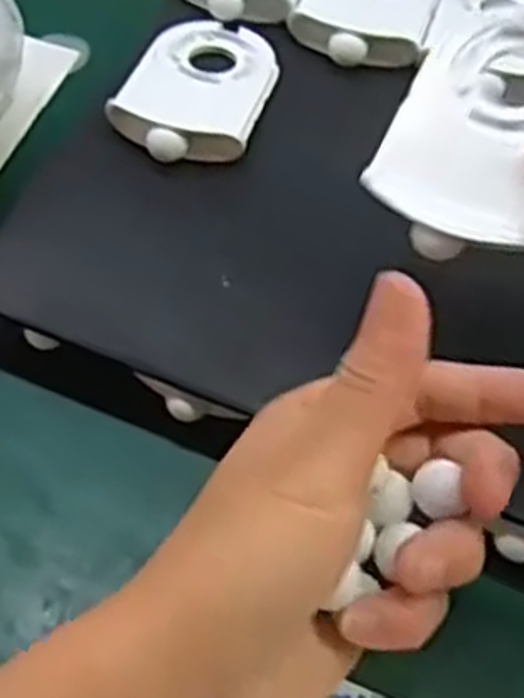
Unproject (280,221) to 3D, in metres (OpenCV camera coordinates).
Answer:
(0.007, -0.051, 0.420)

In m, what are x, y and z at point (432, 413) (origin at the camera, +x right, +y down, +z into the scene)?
(0.048, 0.018, 0.313)

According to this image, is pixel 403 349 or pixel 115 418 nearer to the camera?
pixel 403 349

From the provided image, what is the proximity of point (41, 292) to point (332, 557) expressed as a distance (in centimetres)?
16.7

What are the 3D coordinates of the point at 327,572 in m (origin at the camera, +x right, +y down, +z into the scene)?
(0.016, 0.056, 0.280)

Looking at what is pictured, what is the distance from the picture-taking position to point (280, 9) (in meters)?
0.471

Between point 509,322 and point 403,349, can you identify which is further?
point 509,322

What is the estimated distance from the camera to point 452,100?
1.142 ft

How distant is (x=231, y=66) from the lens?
0.455 metres

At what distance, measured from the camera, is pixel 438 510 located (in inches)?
12.17

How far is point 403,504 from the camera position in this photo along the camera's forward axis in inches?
12.27

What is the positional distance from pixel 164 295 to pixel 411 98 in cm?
11.9

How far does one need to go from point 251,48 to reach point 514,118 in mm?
159

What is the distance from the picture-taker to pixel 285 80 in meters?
0.454

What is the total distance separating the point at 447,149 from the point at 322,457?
0.121 metres

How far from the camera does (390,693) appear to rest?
1.156 feet

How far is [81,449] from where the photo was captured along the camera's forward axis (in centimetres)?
39.5

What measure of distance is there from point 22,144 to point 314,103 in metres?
0.136

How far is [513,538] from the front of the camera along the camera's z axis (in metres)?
0.364

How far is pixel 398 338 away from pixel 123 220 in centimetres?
16.8
